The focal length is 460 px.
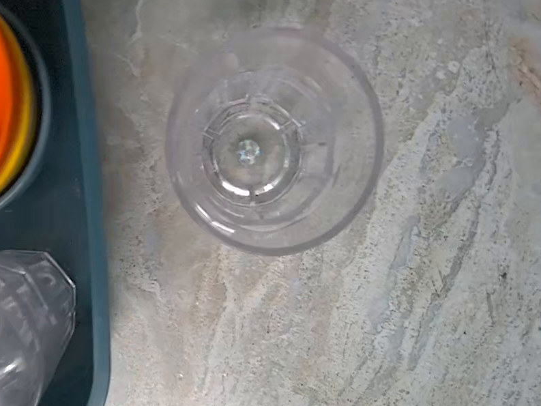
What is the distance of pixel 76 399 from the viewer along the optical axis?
0.217m

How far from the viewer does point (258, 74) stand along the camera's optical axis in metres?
0.273

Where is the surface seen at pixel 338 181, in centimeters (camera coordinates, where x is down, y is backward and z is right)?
(-1.2, -28.2, 3.5)

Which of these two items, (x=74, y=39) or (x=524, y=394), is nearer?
(x=74, y=39)

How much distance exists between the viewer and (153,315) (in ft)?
0.888

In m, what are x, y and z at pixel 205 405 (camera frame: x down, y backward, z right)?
(0.114, -0.278, -0.040)

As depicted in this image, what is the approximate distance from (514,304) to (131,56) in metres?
0.251

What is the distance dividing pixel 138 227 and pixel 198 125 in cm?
6.7

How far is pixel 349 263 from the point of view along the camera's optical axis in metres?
0.287

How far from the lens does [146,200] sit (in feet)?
0.876

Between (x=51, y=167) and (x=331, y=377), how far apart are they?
0.200m

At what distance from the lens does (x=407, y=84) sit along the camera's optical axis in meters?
0.287

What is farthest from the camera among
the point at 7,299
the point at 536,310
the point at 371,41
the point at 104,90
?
the point at 536,310

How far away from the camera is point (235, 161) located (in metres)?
0.273

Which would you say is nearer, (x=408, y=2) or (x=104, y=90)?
(x=104, y=90)

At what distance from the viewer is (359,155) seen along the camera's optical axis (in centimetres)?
28.3

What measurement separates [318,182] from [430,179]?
6.0cm

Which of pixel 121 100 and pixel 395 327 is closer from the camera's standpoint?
pixel 121 100

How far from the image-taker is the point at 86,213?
0.191 metres

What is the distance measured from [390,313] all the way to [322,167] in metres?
0.087

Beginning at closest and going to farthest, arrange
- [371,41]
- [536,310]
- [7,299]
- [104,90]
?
[7,299] → [104,90] → [371,41] → [536,310]

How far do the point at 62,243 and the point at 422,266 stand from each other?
0.207 m

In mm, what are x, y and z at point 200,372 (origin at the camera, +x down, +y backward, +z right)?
(95, -277, -42)
